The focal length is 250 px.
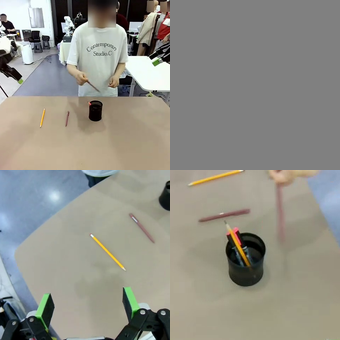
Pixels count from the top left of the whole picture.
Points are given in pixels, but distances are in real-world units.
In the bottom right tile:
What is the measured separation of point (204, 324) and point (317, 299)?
0.261m

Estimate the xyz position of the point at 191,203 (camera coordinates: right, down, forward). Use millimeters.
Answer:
(-183, -152, 712)

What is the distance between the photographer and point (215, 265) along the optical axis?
610 millimetres

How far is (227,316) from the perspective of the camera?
1.791 feet

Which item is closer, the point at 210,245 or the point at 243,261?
the point at 243,261

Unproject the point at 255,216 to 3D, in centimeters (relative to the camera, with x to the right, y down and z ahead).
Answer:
(0.0, -10.5, 68.9)

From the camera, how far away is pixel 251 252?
568mm

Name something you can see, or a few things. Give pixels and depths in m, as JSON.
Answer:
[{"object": "pink eraser", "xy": [236, 231], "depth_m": 0.522}, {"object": "holder", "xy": [245, 260], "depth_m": 0.536}]

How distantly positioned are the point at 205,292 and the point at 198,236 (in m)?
0.158

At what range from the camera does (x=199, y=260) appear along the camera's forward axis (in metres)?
0.616

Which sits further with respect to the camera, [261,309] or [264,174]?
[264,174]

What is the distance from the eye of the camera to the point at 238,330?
1.736 ft

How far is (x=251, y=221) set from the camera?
680mm

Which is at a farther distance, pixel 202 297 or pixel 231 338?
pixel 202 297

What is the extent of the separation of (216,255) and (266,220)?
0.166 metres

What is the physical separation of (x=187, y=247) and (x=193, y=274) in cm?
7.9

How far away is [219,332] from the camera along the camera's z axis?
52.6 cm

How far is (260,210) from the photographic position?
70.1cm
